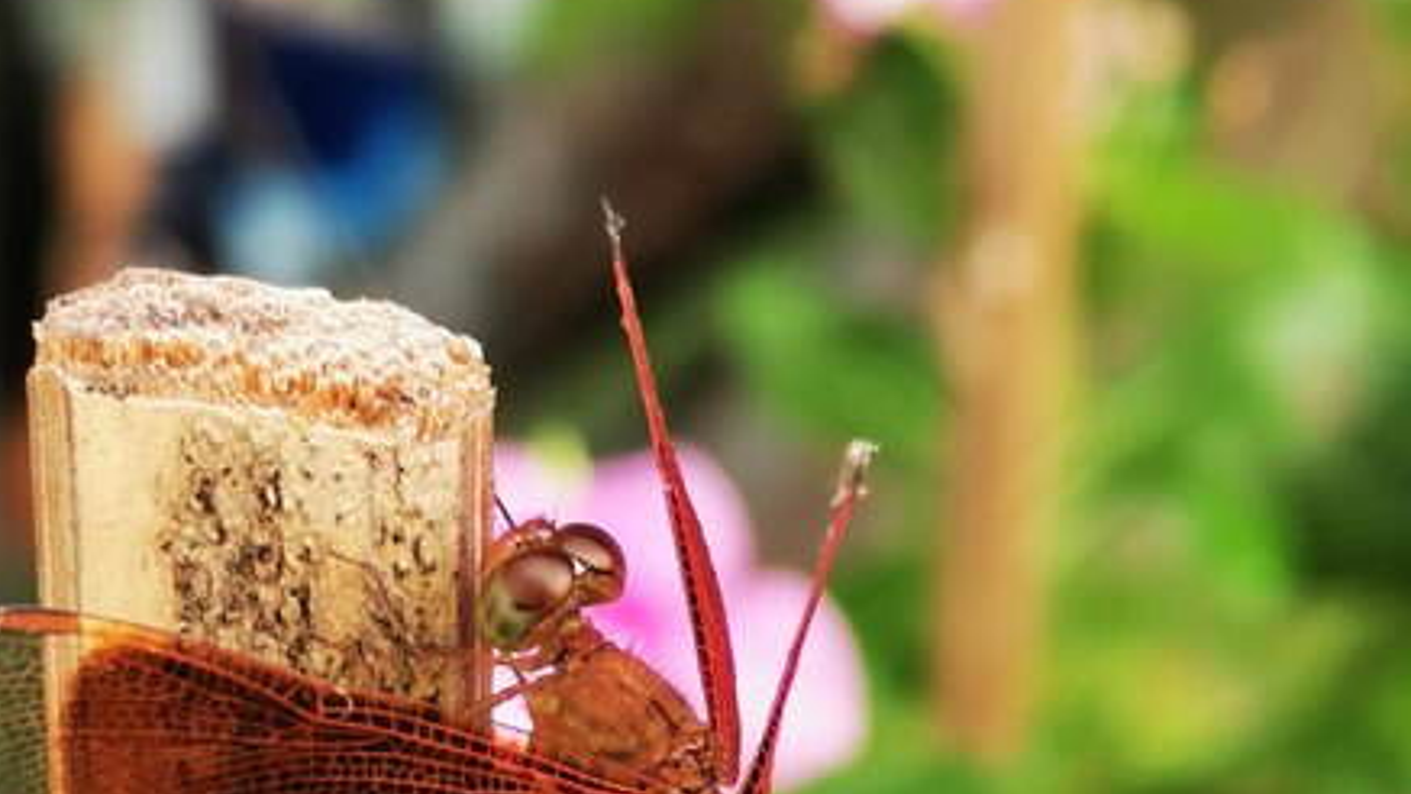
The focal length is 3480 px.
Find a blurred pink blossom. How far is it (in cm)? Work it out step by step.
Position in the image: (741, 585)
Edges: (498, 447), (860, 740)
Apparent size = √((860 - 498)² + (740 - 447)²) = 466 px
Physical size ≈ 3.7 cm
Depth = focal length · physical size / apparent size = 3480 · 3.7 / 466 = 27.6 cm
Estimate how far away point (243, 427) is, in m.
0.124
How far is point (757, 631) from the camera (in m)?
0.276
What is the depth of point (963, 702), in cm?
32.9
